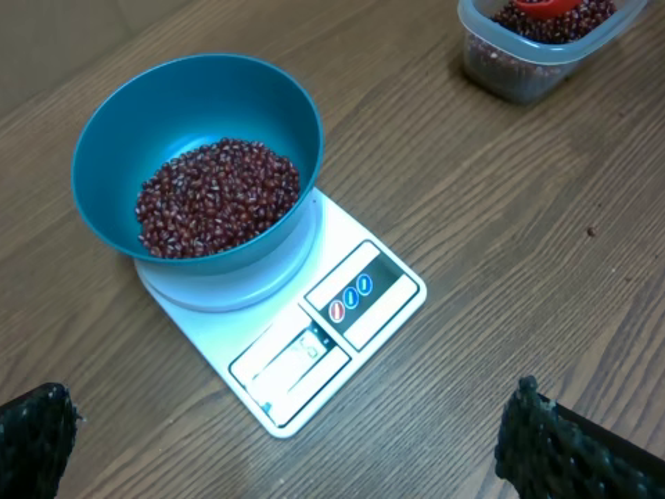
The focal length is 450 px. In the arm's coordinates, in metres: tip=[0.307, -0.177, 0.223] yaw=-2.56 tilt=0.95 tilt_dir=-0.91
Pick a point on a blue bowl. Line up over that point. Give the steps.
Blue bowl: at (207, 97)
Going straight down, the gripper lands at: (324, 463)
Error right in the image: about -0.085 m
Error up in the image: about 0.256 m
Image right, in the arm's axes = (cos(yaw), sin(yaw)) = (cos(-2.56), sin(-2.56)) = (-0.836, -0.549)
Image up, in the arm's axes = (-sin(yaw), cos(yaw)) = (0.549, -0.836)
Move = error right * image right + error up * image up = -0.085 * (-0.836, -0.549) + 0.256 * (0.549, -0.836) = (0.212, -0.167) m
New position = tip + move = (0.307, -0.177) + (0.212, -0.167) = (0.519, -0.344) m
Length of the move = sqrt(0.212^2 + (-0.167)^2) = 0.270 m
Already lined up (within 0.02 m)? 0.270 >= 0.02, so no
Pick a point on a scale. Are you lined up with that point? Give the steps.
Scale: at (287, 320)
Going straight down, the gripper lands at: (324, 463)
Error right in the image: about -0.025 m
Error up in the image: about 0.092 m
Image right, in the arm's axes = (cos(yaw), sin(yaw)) = (cos(-2.56), sin(-2.56)) = (-0.836, -0.549)
Image up, in the arm's axes = (-sin(yaw), cos(yaw)) = (0.549, -0.836)
Move = error right * image right + error up * image up = -0.025 * (-0.836, -0.549) + 0.092 * (0.549, -0.836) = (0.071, -0.063) m
New position = tip + move = (0.307, -0.177) + (0.071, -0.063) = (0.378, -0.240) m
Length of the move = sqrt(0.071^2 + (-0.063)^2) = 0.095 m
Lined up (within 0.02 m)? 0.095 >= 0.02, so no
